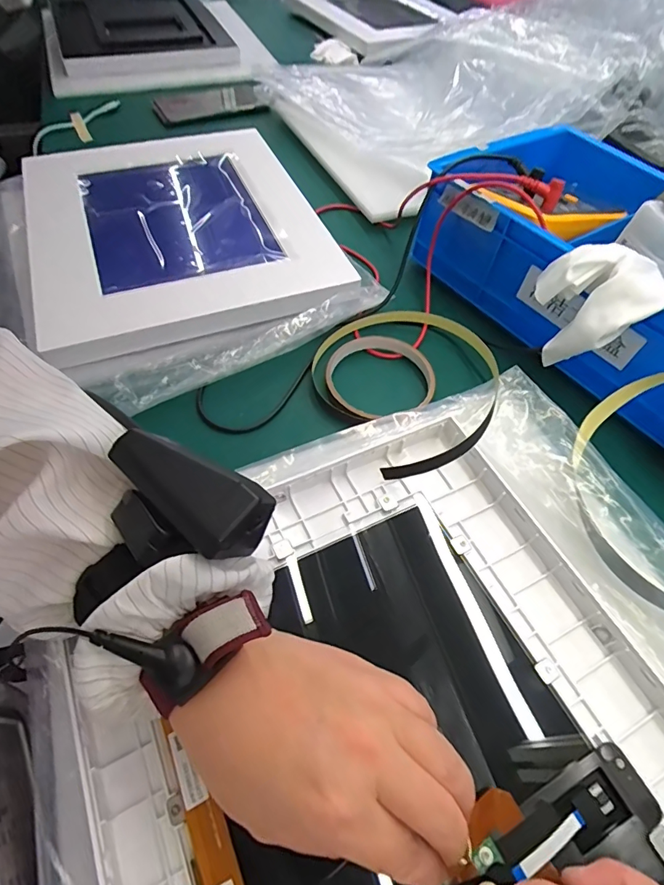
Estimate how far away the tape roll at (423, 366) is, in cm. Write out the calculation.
Endpoints: (311, 379), (499, 379)
Real span ≈ 14.1 cm
Span in the image = 499 - 311 = 188 px
Focal length ≈ 460 px
Depth = focal length · real span / span in the image = 460 · 14.1 / 188 = 34.5 cm
